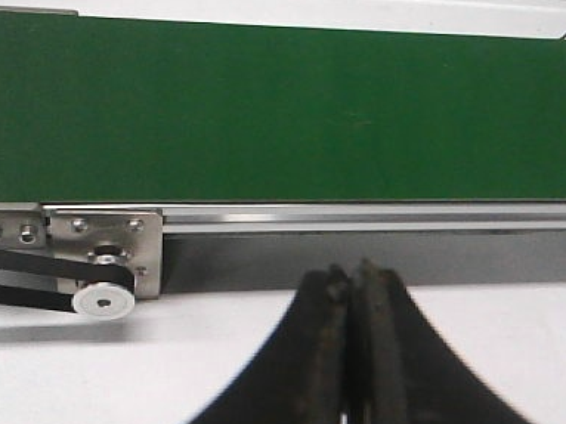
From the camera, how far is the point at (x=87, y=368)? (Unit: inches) 14.4in
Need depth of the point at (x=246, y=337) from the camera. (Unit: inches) 15.2in
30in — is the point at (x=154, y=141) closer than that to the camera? yes
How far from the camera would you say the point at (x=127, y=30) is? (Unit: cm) 43.3cm
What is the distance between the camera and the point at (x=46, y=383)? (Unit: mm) 359mm
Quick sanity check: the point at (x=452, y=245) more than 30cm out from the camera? yes
